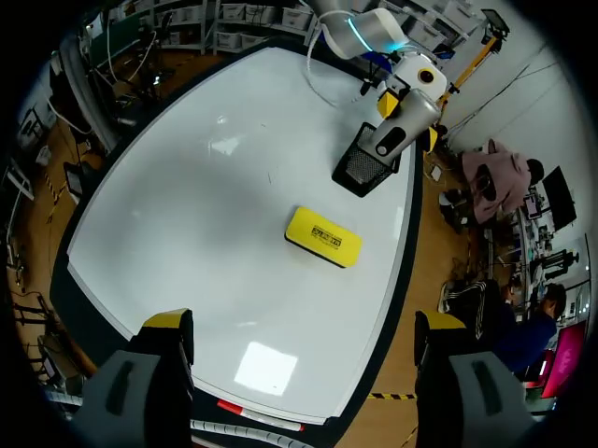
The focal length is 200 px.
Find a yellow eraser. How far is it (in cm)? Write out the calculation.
Location: (310, 231)
Edge pixels: (290, 220), (357, 256)
Span in the image = sqrt((357 - 290)**2 + (256 - 220)**2) = 76 px
Physical span ~ 10.9 cm
Distance = focal length * physical span / span in the image = 200 * 10.9 / 76 = 28.7 cm
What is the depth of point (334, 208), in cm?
32.5
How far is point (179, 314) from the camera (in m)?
0.08
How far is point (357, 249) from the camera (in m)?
0.28
